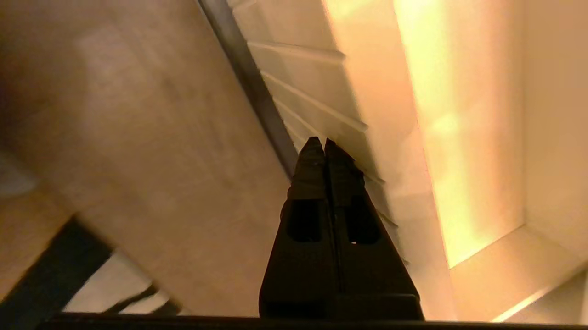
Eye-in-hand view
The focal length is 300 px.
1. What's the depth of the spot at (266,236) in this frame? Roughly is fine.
59 cm
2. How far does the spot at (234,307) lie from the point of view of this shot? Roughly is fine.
63 cm
